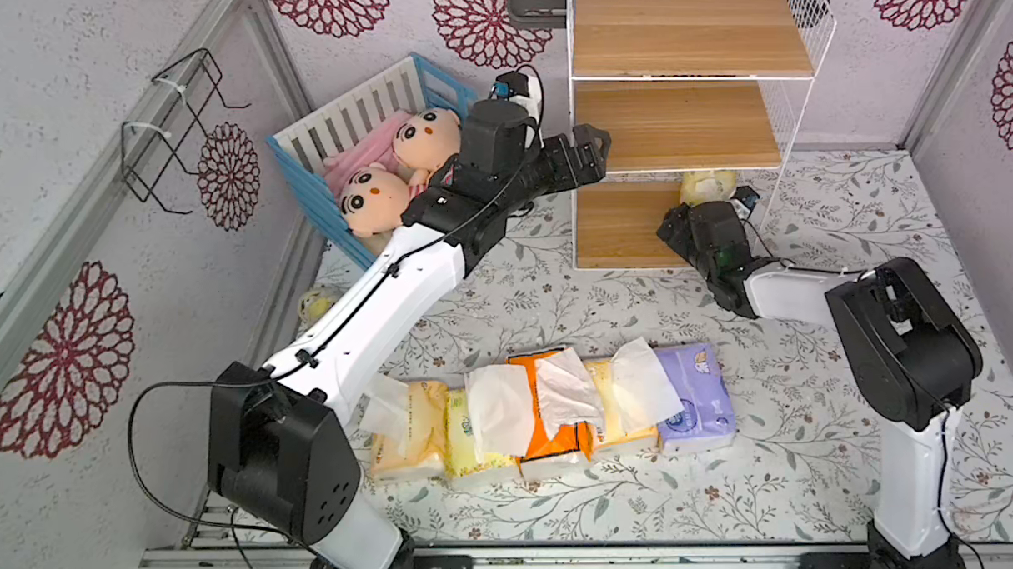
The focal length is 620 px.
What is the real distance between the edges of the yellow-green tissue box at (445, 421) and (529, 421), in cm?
12.1
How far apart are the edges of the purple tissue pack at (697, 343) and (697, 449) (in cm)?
14.3
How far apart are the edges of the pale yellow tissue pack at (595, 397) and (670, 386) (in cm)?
10.5
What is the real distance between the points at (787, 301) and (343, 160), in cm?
76.8
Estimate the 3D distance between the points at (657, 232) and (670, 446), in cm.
30.9
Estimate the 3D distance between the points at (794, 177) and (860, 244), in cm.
18.0
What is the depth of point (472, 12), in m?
1.059
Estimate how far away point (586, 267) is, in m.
1.059
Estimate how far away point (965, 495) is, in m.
0.829
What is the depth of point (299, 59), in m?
1.117
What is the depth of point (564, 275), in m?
1.057
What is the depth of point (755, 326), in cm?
99.4
